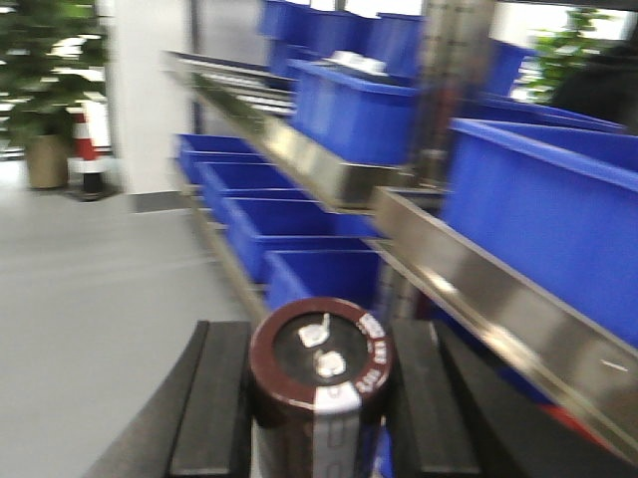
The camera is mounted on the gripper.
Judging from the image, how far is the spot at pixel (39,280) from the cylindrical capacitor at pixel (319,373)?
About 2.38 meters.
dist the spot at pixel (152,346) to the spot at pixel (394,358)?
About 1.85 meters.
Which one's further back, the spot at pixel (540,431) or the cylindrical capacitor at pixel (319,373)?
The cylindrical capacitor at pixel (319,373).
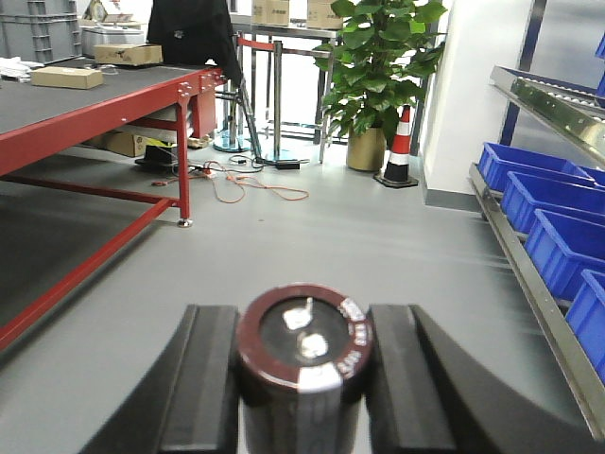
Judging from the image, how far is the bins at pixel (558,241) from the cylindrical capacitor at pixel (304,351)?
About 1.58 meters.
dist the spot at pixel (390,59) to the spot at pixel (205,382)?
About 3.07 meters.
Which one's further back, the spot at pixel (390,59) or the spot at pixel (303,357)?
The spot at pixel (390,59).
